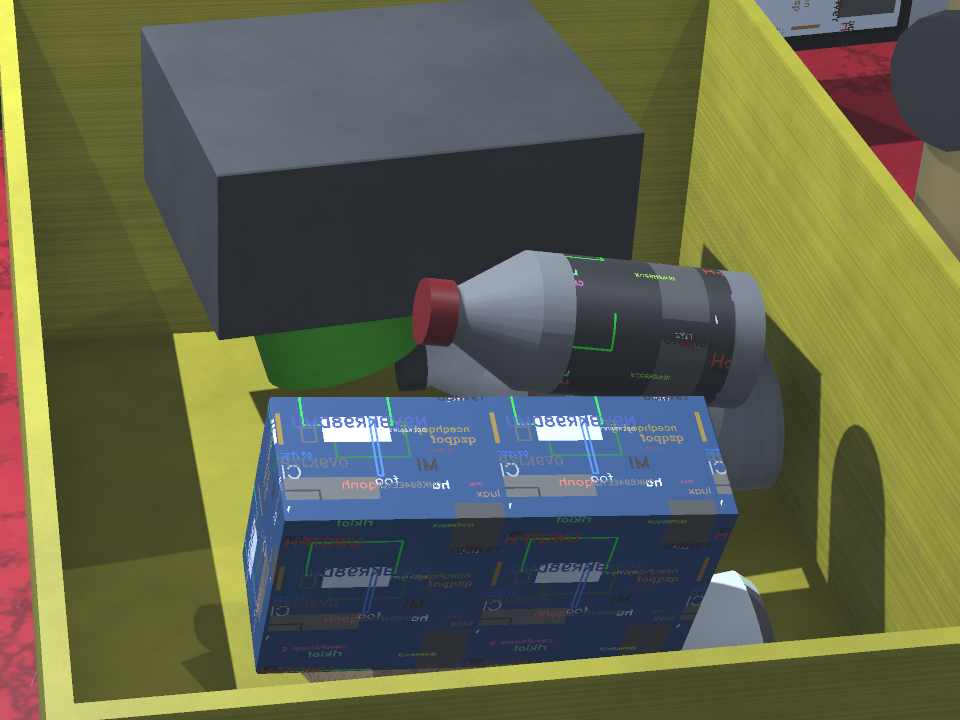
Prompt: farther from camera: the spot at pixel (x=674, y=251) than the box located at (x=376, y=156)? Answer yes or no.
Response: Yes.

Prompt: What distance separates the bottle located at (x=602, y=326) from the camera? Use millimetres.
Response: It's about 1010 millimetres away.

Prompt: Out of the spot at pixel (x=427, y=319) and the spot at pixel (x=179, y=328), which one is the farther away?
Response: The spot at pixel (x=179, y=328) is more distant.

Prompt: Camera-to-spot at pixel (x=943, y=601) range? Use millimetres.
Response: 1003 millimetres or so.

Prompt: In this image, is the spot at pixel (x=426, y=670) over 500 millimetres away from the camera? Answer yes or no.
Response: Yes.

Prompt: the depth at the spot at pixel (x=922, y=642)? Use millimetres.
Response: About 755 millimetres from the camera.

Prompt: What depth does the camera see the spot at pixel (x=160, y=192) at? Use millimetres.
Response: Approximately 1153 millimetres.

